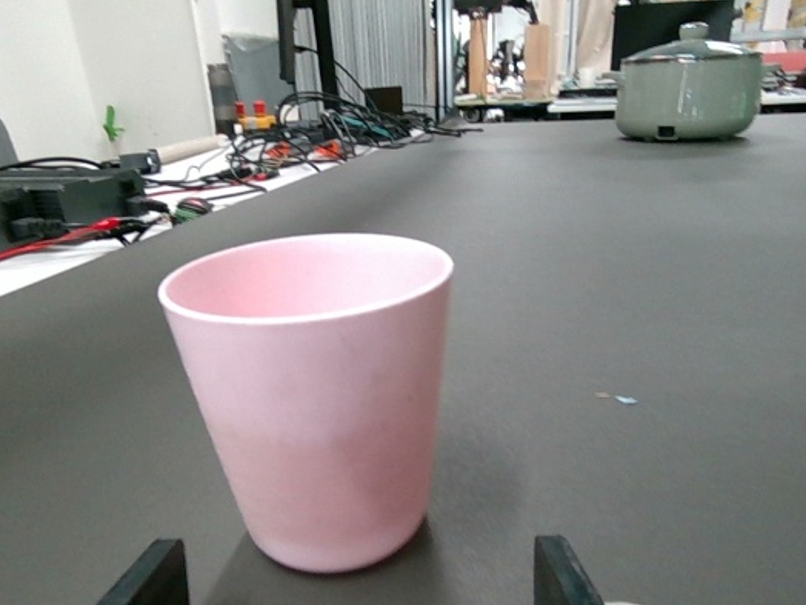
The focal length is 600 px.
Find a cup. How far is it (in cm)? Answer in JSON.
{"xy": [309, 337], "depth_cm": 12.8}
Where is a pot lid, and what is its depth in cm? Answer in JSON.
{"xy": [692, 46], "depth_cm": 108.3}
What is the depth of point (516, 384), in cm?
26.9
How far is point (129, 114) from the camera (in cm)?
264.2
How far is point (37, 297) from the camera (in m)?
0.430
